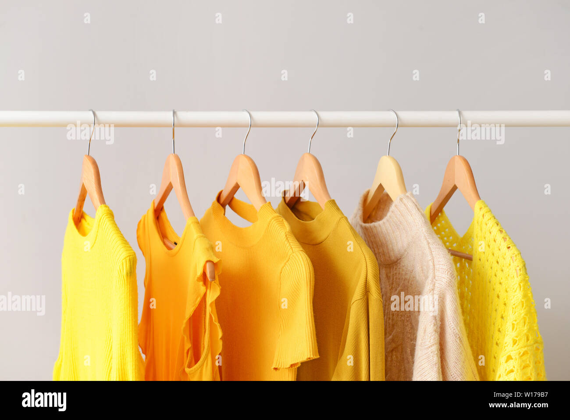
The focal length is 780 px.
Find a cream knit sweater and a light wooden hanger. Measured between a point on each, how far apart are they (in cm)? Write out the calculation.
Cream knit sweater: pixel (415, 294), depth ≈ 117.4 cm
Light wooden hanger: pixel (182, 195), depth ≈ 119.7 cm
Offset across the image ≈ 38.3 cm
Depth offset = 119.7 - 117.4 = 2.3 cm
Distance = √(offset across the image² + depth offset²) = √(38.3² + 2.3²) = 38.4 cm
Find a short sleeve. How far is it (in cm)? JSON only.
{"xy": [296, 314], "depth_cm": 110.6}
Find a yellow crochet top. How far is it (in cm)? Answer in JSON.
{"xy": [495, 299], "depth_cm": 113.0}
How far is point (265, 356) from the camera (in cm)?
117.3
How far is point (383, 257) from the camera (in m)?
1.248
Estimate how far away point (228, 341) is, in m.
1.214
